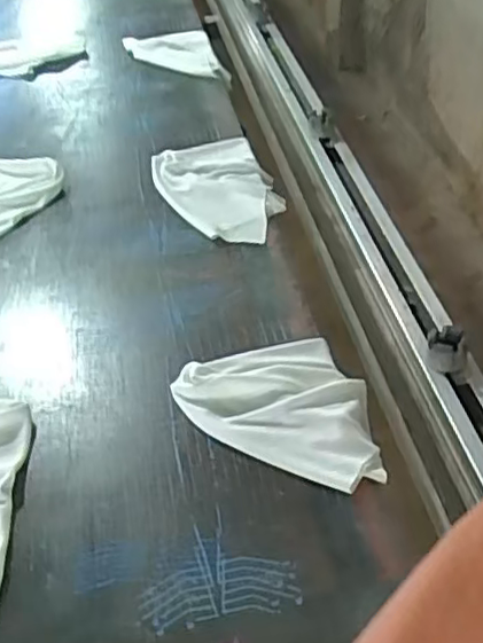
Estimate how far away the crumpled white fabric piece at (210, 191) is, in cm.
100.3
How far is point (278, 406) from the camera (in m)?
0.67
